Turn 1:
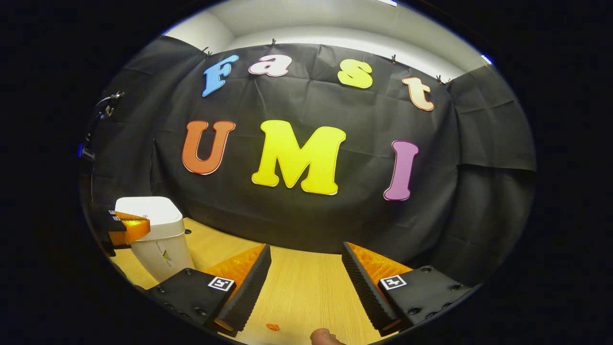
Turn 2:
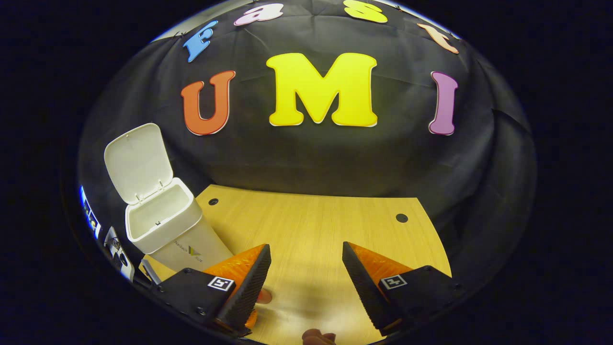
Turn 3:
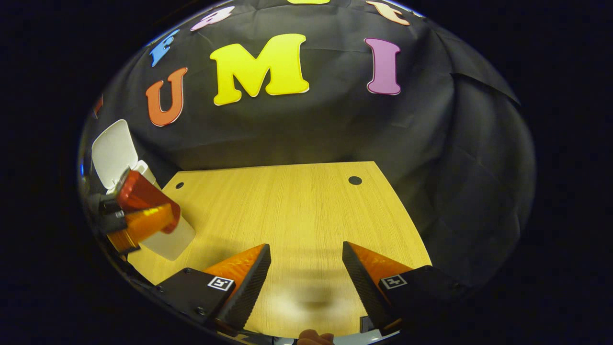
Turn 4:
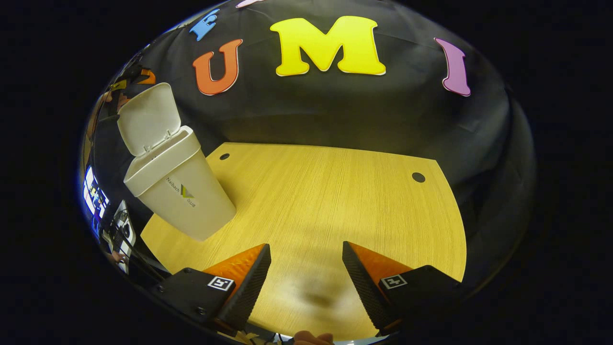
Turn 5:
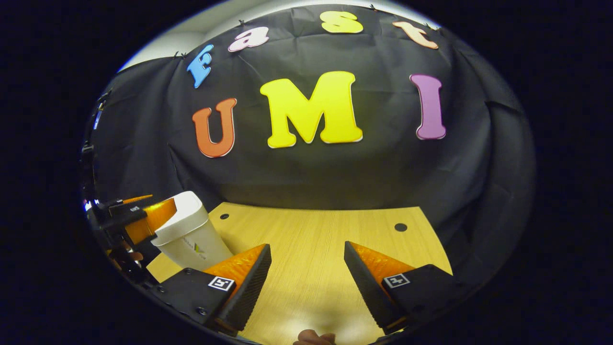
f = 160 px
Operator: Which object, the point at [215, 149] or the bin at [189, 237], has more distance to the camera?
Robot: Checking the point at [215, 149] against the bin at [189, 237], the farther from the camera turns out to be the point at [215, 149].
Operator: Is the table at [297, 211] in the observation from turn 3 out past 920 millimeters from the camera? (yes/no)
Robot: No.
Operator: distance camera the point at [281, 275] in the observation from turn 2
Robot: The point at [281, 275] in the observation from turn 2 has a depth from the camera of 337 millimeters.
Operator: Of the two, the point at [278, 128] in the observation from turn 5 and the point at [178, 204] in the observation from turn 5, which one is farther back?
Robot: As for the point at [278, 128] in the observation from turn 5 and the point at [178, 204] in the observation from turn 5, the farther away is the point at [278, 128] in the observation from turn 5.
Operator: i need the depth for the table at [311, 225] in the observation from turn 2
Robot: Relative to the camera, the table at [311, 225] in the observation from turn 2 sits at a depth of 515 millimeters.
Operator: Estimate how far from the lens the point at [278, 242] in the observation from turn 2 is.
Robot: Seen from the camera, the point at [278, 242] in the observation from turn 2 lies at a depth of 444 millimeters.
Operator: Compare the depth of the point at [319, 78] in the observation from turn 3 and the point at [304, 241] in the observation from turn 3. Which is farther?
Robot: Checking the point at [319, 78] in the observation from turn 3 against the point at [304, 241] in the observation from turn 3, the farther from the camera turns out to be the point at [319, 78] in the observation from turn 3.
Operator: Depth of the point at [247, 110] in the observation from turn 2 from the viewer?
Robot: The point at [247, 110] in the observation from turn 2 sits 471 millimeters from the camera.
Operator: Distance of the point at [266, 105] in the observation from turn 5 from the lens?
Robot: The image puts the point at [266, 105] in the observation from turn 5 at a depth of 532 millimeters.
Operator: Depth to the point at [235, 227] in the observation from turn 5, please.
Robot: The estimated depth of the point at [235, 227] in the observation from turn 5 from the camera is 606 millimeters.
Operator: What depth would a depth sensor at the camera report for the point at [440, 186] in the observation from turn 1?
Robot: Looking through the camera, the point at [440, 186] in the observation from turn 1 is about 583 millimeters away.
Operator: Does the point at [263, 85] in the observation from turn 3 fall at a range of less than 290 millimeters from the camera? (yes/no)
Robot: No.
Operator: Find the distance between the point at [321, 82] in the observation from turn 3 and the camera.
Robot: The camera sees the point at [321, 82] in the observation from turn 3 at a depth of 442 millimeters.
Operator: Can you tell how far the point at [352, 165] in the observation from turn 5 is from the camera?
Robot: The image puts the point at [352, 165] in the observation from turn 5 at a depth of 562 millimeters.
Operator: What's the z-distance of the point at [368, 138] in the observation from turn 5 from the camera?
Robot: The range from the camera to the point at [368, 138] in the observation from turn 5 is 505 millimeters.
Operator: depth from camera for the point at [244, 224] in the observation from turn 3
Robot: The image puts the point at [244, 224] in the observation from turn 3 at a depth of 419 millimeters.
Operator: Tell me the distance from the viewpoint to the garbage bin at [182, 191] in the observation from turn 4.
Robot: The distance between the lens and the garbage bin at [182, 191] in the observation from turn 4 is 237 millimeters.
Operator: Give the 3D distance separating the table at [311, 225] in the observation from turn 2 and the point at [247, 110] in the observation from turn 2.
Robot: The distance separating the table at [311, 225] in the observation from turn 2 and the point at [247, 110] in the observation from turn 2 is roughly 514 millimeters.
